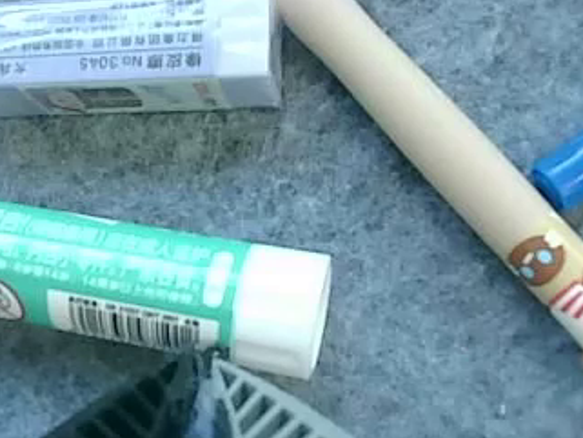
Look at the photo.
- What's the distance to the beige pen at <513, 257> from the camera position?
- 13.2 cm
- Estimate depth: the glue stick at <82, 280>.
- 12.6 cm
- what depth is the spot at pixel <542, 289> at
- 13.1 cm
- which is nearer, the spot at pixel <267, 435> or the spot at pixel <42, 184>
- the spot at pixel <267, 435>
